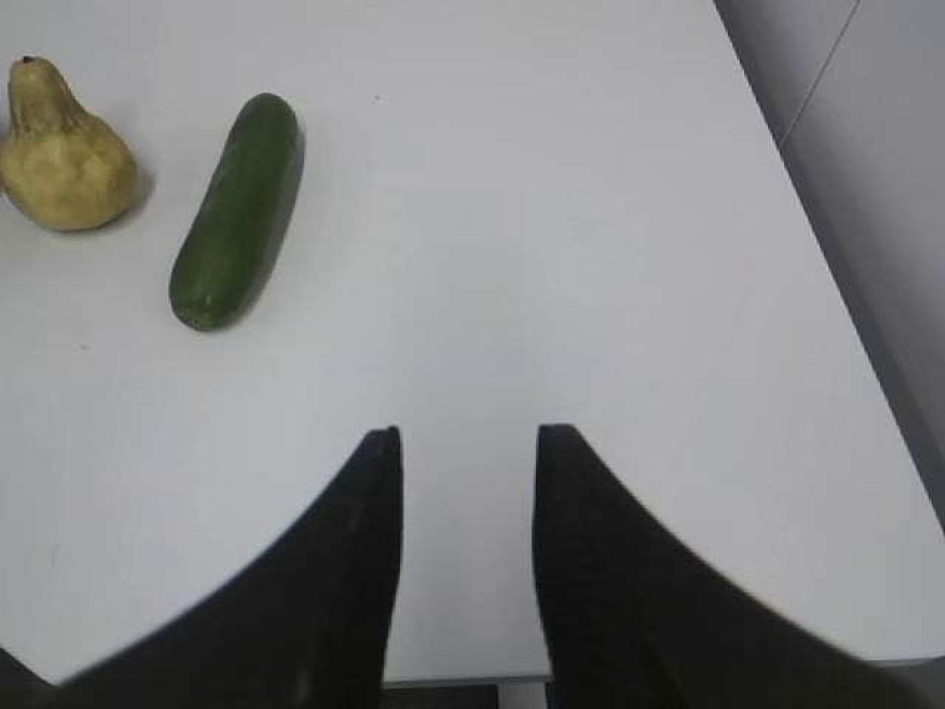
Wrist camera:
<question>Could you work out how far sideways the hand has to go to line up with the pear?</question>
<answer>That's 8.2 inches to the left.</answer>
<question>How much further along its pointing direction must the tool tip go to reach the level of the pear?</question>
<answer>11.6 inches or so.</answer>
